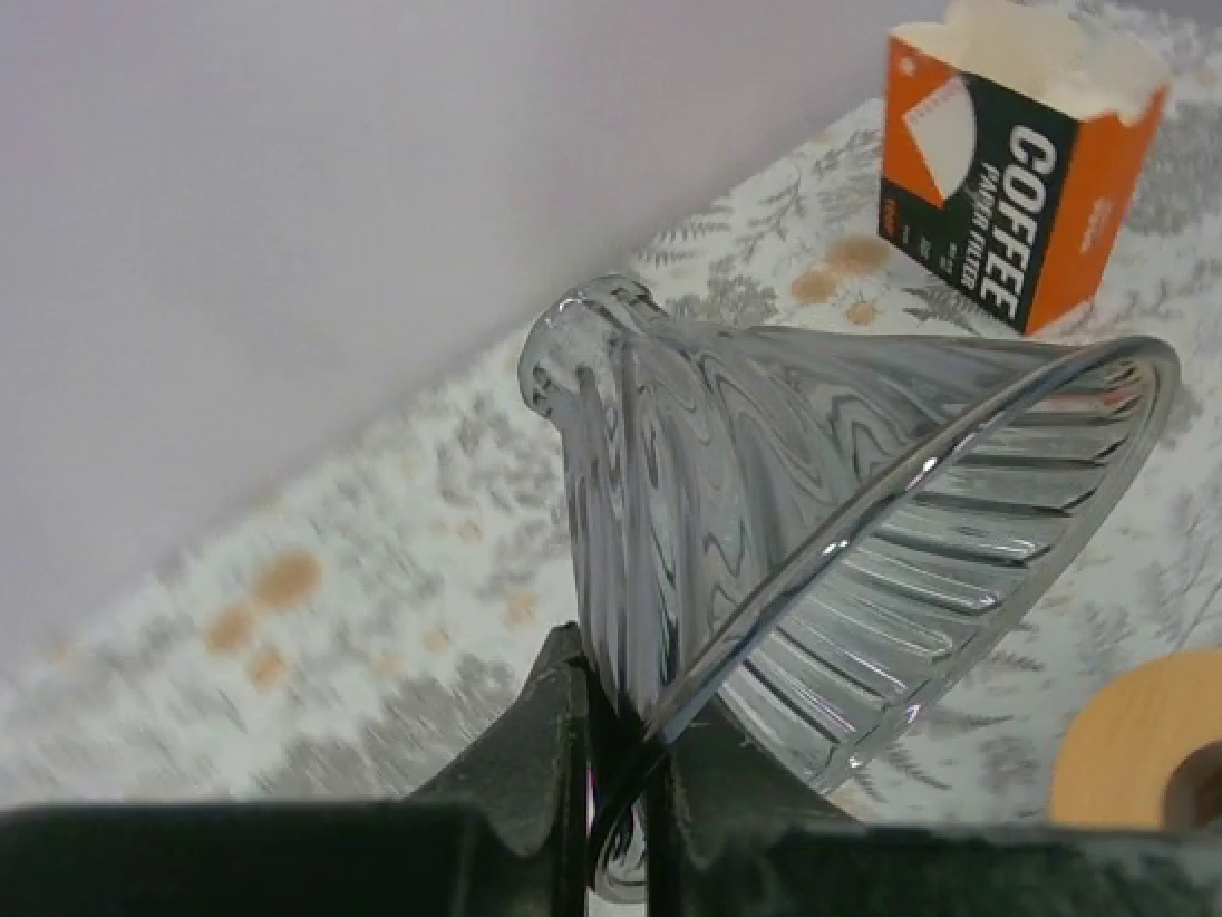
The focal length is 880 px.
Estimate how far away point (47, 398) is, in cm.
42.5
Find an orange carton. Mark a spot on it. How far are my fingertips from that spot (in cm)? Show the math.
Where the fingertips would meet: at (623, 653), depth ≈ 14.9 cm
Orange carton: at (1020, 117), depth ≈ 42.6 cm
Forward = object depth − fingertip depth = 42.6 − 14.9 = 27.7 cm
Right of the fingertips ≈ 19.1 cm
Down from the fingertips ≈ -22.7 cm
Total distance = √(forward² + right² + down²) = √(27.7² + 19.1² + (-22.7)²) = 40.6 cm
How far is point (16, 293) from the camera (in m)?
0.392
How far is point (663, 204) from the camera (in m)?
0.612
